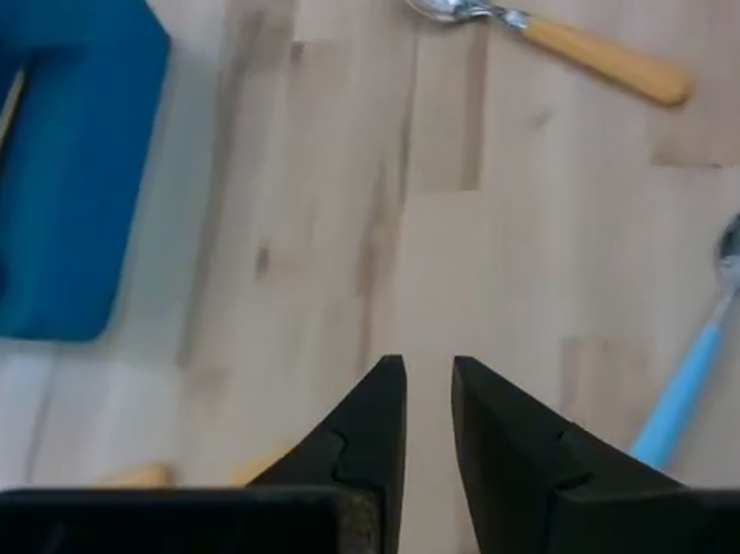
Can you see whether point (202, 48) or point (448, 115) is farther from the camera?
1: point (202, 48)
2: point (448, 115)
1
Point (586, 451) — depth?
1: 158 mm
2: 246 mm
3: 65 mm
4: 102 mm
3
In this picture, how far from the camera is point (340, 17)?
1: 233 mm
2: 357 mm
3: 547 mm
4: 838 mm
2
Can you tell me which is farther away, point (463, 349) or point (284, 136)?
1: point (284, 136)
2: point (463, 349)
1
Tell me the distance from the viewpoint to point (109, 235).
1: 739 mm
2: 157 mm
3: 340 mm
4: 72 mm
3
